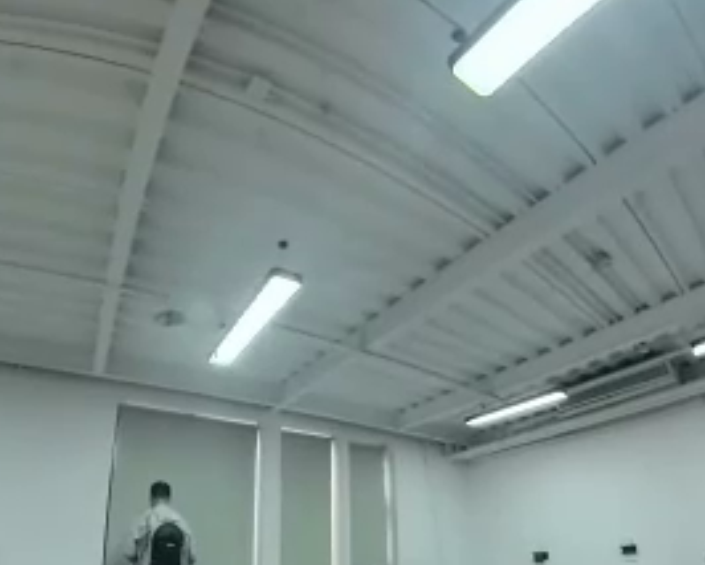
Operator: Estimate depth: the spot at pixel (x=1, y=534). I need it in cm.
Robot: 190.9
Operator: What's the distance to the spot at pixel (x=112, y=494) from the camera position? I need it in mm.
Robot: 2698
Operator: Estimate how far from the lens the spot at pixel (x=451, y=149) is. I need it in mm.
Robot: 1993
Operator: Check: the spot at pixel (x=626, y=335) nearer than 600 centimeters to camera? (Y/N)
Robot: Y
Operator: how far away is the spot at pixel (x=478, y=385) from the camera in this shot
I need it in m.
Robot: 4.102
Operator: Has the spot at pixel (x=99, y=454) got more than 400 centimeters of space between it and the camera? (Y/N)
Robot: N
